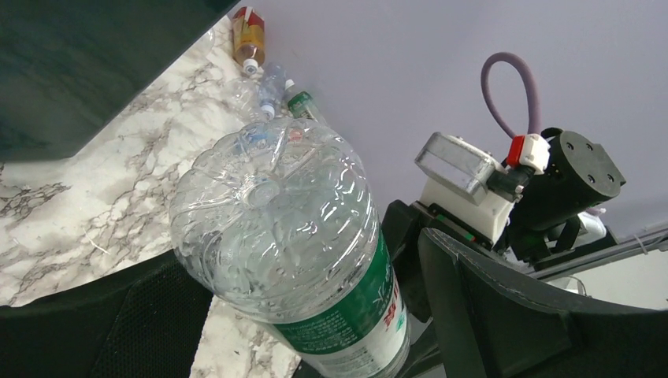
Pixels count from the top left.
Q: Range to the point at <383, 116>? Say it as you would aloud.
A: eighty-four centimetres
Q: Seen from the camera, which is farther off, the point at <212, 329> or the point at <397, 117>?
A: the point at <397, 117>
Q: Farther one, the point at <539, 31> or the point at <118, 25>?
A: the point at <539, 31>
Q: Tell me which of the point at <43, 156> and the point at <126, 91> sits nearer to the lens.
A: the point at <126, 91>
